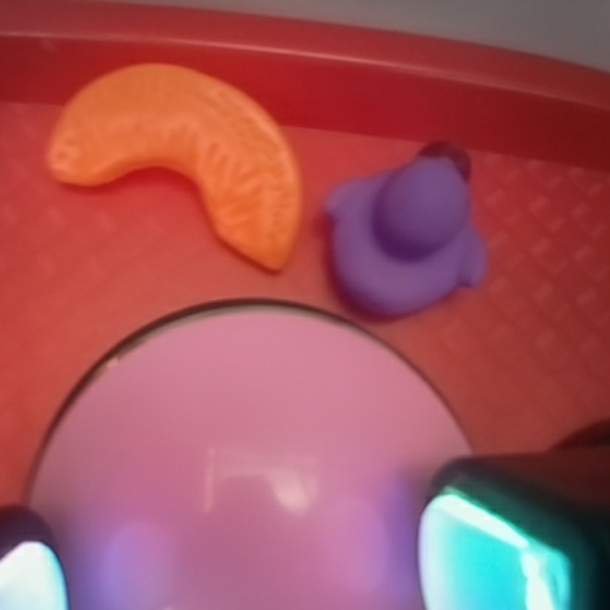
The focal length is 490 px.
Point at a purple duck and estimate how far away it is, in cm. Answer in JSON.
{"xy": [405, 238], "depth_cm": 9.3}
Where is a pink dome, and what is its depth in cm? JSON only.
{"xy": [259, 445], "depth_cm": 7.5}
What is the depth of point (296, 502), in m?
0.07
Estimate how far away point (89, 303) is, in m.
0.11
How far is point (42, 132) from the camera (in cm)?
11.5
